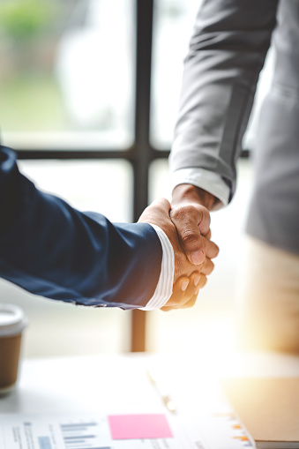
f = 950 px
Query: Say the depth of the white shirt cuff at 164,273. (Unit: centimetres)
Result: The white shirt cuff at 164,273 has a depth from the camera of 115.8 cm.
